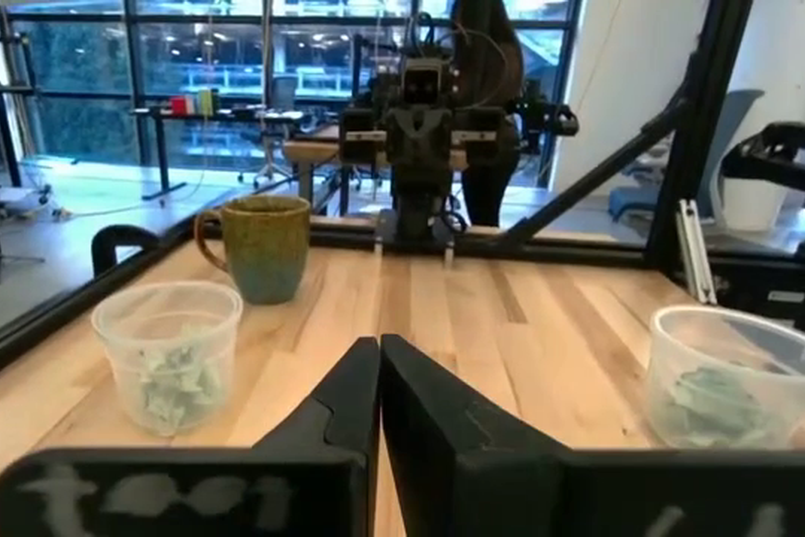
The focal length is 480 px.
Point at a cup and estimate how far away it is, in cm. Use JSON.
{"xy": [264, 221], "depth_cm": 52.8}
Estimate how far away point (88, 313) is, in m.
0.545
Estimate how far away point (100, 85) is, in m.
4.551
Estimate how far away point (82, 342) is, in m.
0.481
